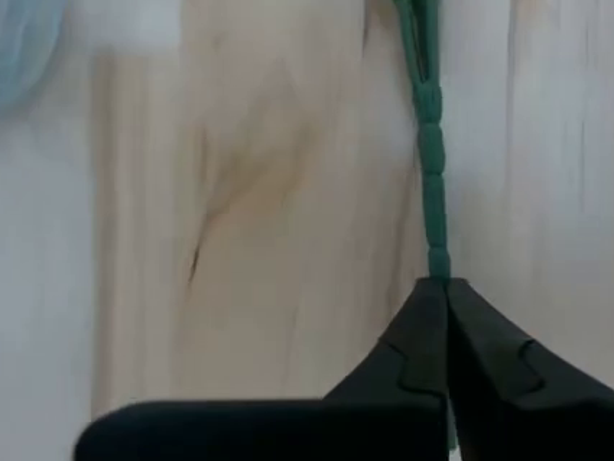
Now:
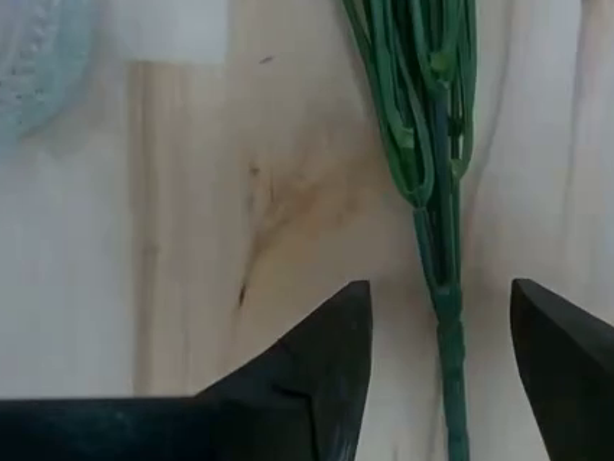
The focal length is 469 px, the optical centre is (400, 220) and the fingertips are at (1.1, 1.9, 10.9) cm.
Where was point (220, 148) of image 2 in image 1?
[175, 125]
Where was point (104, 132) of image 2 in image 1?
[70, 115]
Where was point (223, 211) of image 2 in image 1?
[178, 183]
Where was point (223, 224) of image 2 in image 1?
[178, 196]
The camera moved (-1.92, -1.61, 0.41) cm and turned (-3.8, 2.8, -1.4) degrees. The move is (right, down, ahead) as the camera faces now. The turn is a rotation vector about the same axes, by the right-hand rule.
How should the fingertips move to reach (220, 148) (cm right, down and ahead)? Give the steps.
Same point in image 1: (175, 125)
Lens distortion: small
Corrected for the turn = (175, 125) rotated by (3.8, -2.8, 1.4) degrees = (145, 83)
Shift in x = 145 - 220 = -75 px
Pixels from centre = 145 - 400 = -255 px
Depth = (focal length * move right - pixels from centre * move ahead) / shift = (469 * (-1.92) - (-255) * 0.41) / (-75) = (-900.48 - (-104.55)) / (-75) = -795.93 / (-75) = 10.6 cm
Right of the camera = (x - centre x) * depth / focal length = (220 - 400) * 10.6 / 469 = -4.1 cm
Down from the camera = (y - centre y) * depth / focal length = (148 - 220) * 10.6 / 469 = -1.6 cm
Offset = (right, down, depth) - fingertips = (-4.1, -1.6, 10.6) - (1.1, 1.9, 10.9) = (-5.2, -3.5, -0.3) cm
Between the fingers? no
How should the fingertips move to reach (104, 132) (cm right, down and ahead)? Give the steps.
Same point in image 1: (70, 115)
Lens distortion: small
Corrected for the turn = (70, 115) rotated by (3.8, -2.8, 1.4) degrees = (31, 68)
Shift in x = 31 - 104 = -73 px
Pixels from centre = 31 - 400 = -369 px
Depth = (focal length * move right - pixels from centre * move ahead) / shift = (469 * (-1.92) - (-369) * 0.41) / (-73) = (-900.48 - (-151.29)) / (-73) = -749.19 / (-73) = 10.3 cm
Right of the camera = (x - centre x) * depth / focal length = (104 - 400) * 10.3 / 469 = -6.5 cm
Down from the camera = (y - centre y) * depth / focal length = (132 - 220) * 10.3 / 469 = -1.9 cm
Offset = (right, down, depth) - fingertips = (-6.5, -1.9, 10.3) - (1.1, 1.9, 10.9) = (-7.6, -3.8, -0.6) cm
Between the fingers? no
